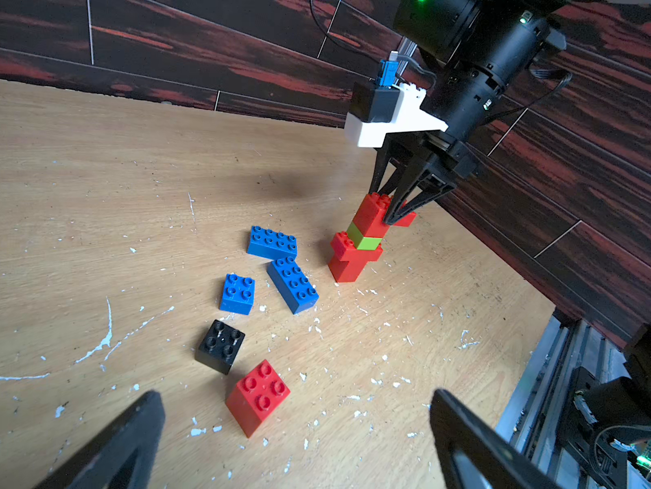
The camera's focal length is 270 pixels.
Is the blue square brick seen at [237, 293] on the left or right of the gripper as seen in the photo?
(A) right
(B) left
B
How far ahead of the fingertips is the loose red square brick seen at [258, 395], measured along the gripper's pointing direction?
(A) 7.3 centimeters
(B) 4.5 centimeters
A
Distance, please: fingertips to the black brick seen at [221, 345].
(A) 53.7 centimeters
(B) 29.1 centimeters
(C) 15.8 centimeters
C
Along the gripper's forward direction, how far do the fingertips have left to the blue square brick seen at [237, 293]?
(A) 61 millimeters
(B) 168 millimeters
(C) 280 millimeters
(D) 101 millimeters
B
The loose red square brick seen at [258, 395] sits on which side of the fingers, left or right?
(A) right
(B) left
B
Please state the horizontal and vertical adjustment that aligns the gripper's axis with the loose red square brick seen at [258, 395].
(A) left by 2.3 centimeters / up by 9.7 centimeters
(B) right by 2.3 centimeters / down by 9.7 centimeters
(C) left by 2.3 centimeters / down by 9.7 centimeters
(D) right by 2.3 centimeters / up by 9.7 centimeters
C
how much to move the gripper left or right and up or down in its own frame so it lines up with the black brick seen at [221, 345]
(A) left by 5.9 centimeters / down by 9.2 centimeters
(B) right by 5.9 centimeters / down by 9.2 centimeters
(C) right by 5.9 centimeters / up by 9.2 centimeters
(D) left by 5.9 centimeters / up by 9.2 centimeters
A
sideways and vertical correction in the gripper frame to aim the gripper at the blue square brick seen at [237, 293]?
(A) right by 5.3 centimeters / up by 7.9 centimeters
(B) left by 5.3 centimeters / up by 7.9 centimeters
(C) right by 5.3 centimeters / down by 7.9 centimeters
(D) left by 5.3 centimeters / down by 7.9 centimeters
D
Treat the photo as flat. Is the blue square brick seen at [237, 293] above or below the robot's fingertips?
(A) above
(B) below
A
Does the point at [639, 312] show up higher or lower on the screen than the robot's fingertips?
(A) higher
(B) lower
A
